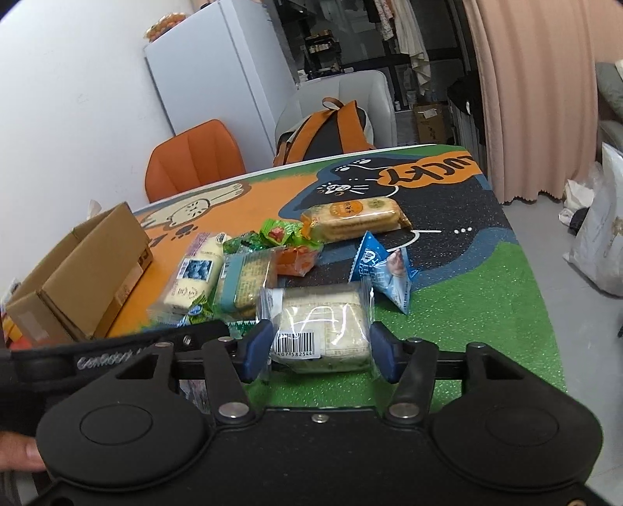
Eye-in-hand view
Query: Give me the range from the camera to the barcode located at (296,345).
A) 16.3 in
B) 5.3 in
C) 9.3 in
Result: B)
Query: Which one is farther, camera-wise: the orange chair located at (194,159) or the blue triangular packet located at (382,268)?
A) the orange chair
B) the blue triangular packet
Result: A)
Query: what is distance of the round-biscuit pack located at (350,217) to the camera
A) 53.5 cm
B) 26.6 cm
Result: B)
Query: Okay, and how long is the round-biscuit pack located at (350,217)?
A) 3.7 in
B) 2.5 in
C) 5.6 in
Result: A)
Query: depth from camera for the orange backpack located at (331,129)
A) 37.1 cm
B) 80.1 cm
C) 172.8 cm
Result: B)
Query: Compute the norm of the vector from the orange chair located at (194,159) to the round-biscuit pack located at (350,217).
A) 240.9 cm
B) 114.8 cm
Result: B)
